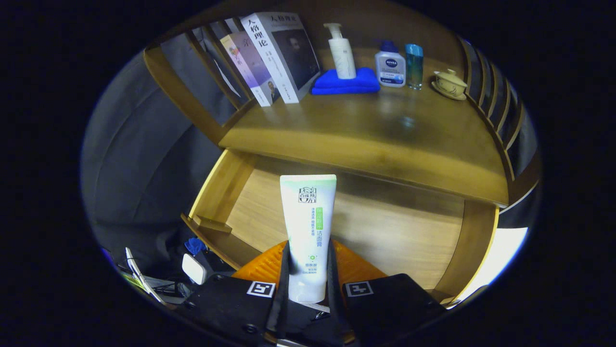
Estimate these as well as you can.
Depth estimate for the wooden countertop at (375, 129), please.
~200 millimeters
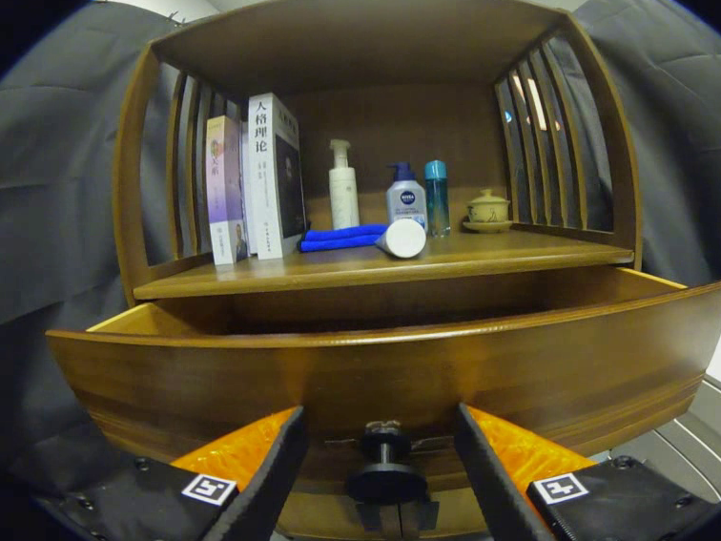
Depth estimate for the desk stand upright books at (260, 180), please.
~381 millimeters
